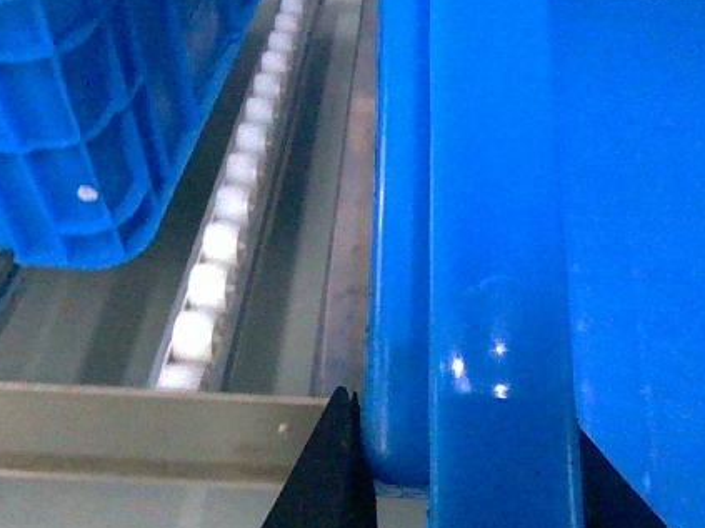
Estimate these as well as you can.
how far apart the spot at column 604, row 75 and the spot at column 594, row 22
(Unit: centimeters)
2.7 cm

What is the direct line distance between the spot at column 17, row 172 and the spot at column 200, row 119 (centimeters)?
14.2 cm

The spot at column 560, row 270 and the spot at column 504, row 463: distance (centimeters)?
2.1 cm

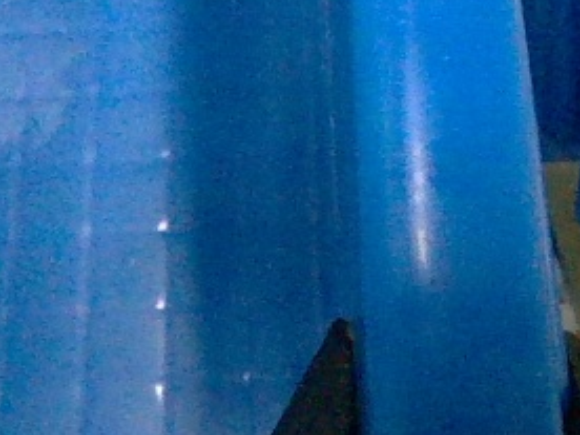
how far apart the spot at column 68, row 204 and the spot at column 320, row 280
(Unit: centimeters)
7.3 cm

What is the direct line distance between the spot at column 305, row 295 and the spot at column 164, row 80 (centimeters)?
7.6 cm

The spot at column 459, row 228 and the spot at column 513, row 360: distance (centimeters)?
1.2 cm

